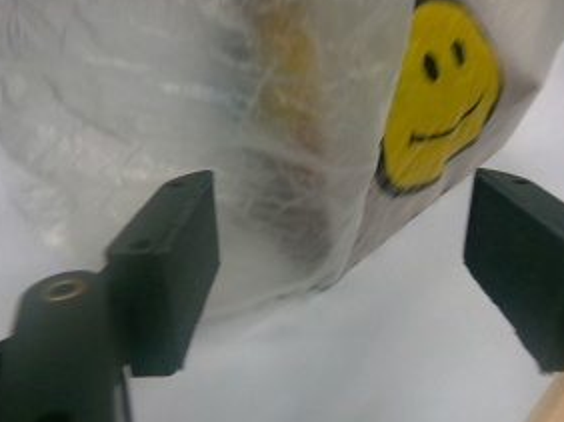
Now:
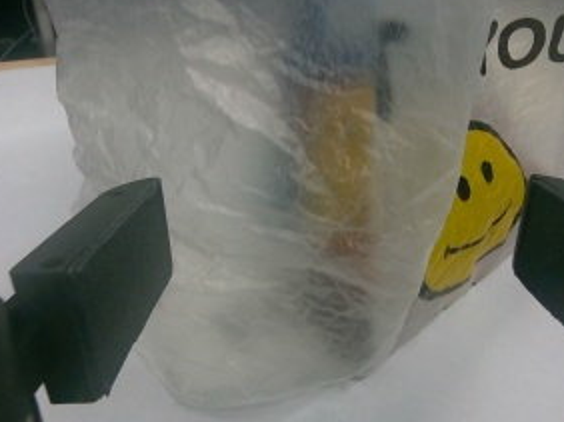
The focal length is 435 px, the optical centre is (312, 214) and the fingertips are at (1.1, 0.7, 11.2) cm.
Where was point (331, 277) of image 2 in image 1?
[270, 156]
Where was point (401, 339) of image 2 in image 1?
[363, 241]
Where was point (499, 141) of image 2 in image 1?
[473, 20]
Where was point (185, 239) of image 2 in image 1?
[92, 119]
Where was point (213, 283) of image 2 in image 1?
[131, 173]
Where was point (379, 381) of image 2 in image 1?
[343, 292]
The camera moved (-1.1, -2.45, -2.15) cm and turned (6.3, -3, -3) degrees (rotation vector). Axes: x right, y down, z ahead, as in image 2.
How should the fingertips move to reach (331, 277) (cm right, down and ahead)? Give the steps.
Match in image 1: (270, 156)
Lens distortion: small
Corrected for the turn = (270, 156) rotated by (-6.3, 3, 3) degrees = (295, 203)
Parallax in y = 203 - 277 = -74 px
Pixels from centre = 203 - 214 = -11 px
Depth = (focal length × move down - pixels from centre × move ahead) / parallax = (435 × (-2.45) - (-11) × (-2.15)) / (-74) = (-1065.75 - 23.65) / (-74) = -1089.4 / (-74) = 14.7 cm
Right of the camera = (x - centre x) × depth / focal length = (331 - 312) × 14.7 / 435 = 0.6 cm
Down from the camera = (y - centre y) × depth / focal length = (277 - 214) × 14.7 / 435 = 2.1 cm
From the fingertips = (right, down, depth) - fingertips = (0.6, 2.1, 14.7) - (1.1, 0.7, 11.2) = (-0.5, 1.4, 3.5) cm
Would closing now pinch that exact spot? no
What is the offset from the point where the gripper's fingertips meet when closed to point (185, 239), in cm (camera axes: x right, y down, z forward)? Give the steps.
Match in image 1: (92, 119)
Lens distortion: small
Corrected for the turn = (92, 119) rotated by (-6.3, 3, 3) degrees = (127, 160)
Parallax in y = 160 - 239 = -79 px
Pixels from centre = 160 - 214 = -54 px
Depth = (focal length × move down - pixels from centre × move ahead) / parallax = (435 × (-2.45) - (-54) × (-2.15)) / (-79) = (-1065.75 - 116.1) / (-79) = -1181.85 / (-79) = 15.0 cm
Right of the camera = (x - centre x) × depth / focal length = (185 - 312) × 15.0 / 435 = -4.4 cm
Down from the camera = (y - centre y) × depth / focal length = (239 - 214) × 15.0 / 435 = 0.9 cm
From the fingertips = (right, down, depth) - fingertips = (-4.4, 0.9, 15.0) - (1.1, 0.7, 11.2) = (-5.5, 0.2, 3.8) cm
Would closing now pinch that exact spot? no
